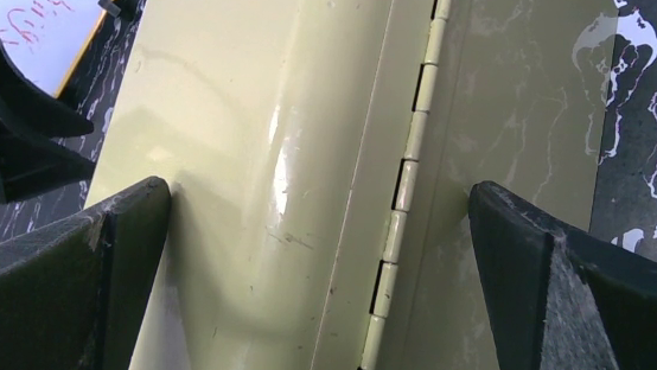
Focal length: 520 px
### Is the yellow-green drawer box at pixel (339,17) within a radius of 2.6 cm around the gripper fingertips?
no

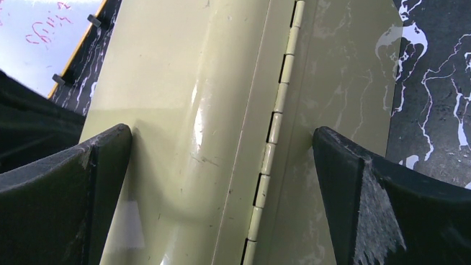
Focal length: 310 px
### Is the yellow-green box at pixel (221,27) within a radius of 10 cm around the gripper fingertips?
yes

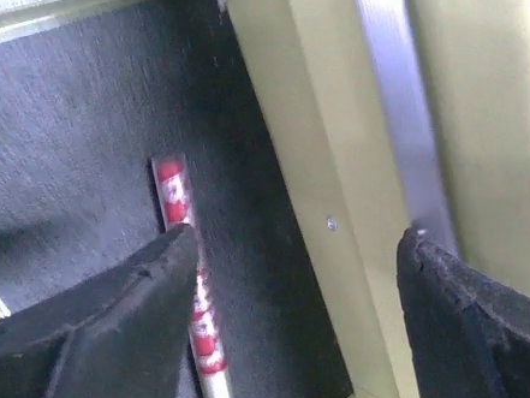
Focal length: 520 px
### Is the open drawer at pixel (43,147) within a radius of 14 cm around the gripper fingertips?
yes

